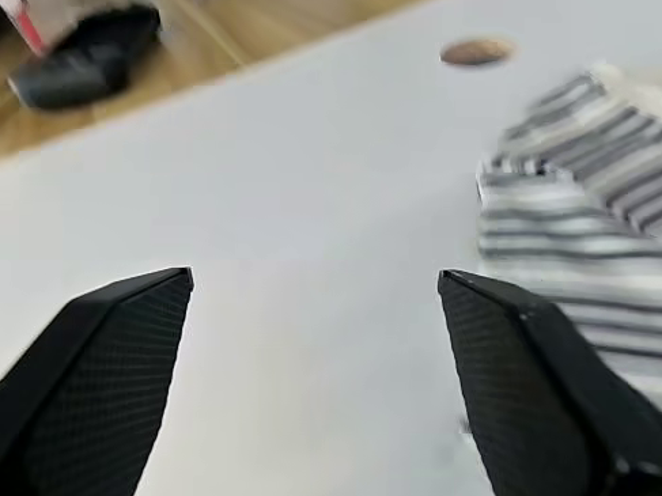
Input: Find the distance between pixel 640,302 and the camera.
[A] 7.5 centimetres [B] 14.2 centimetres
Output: [B]
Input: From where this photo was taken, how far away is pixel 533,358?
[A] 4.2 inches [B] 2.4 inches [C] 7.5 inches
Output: [B]
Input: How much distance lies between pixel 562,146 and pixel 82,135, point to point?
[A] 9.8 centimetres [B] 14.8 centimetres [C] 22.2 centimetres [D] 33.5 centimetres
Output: [D]
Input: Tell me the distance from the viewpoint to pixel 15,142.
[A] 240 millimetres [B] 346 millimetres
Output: [B]
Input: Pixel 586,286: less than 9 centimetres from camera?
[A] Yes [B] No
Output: [B]
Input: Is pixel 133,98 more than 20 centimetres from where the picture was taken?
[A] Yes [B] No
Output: [A]
